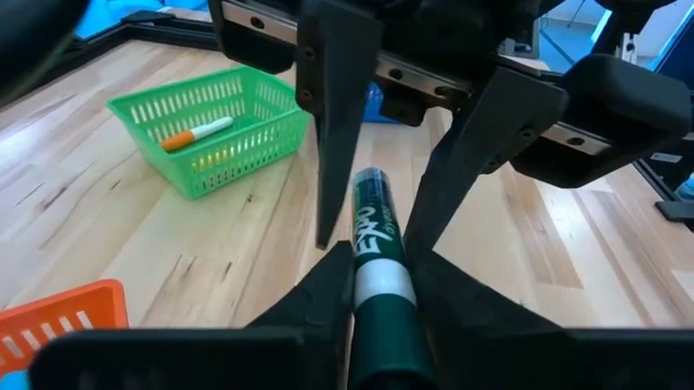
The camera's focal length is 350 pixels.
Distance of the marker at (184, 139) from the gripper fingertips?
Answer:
Approximately 30.5 cm.
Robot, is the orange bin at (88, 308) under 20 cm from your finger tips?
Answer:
Yes.
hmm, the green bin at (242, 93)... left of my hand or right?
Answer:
Left.
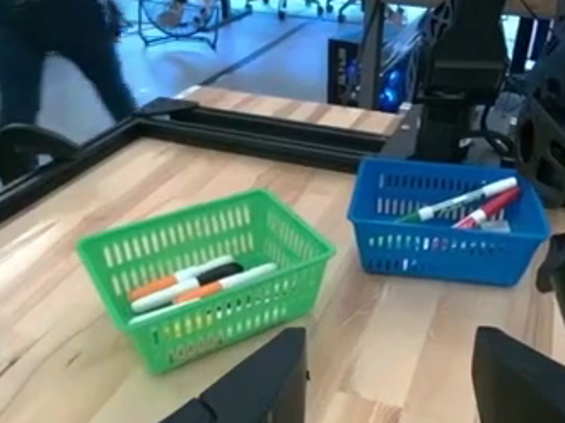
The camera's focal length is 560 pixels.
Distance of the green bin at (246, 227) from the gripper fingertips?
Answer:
Approximately 36.2 cm.
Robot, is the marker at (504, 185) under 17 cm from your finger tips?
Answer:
No.
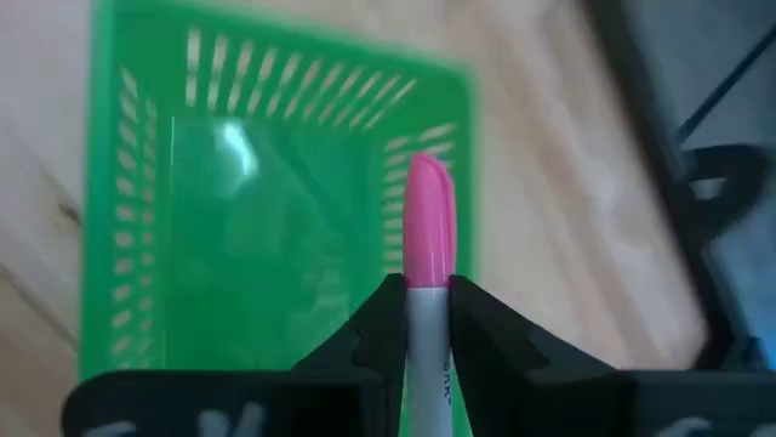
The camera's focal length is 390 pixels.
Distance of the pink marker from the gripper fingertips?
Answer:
Approximately 2.6 cm.
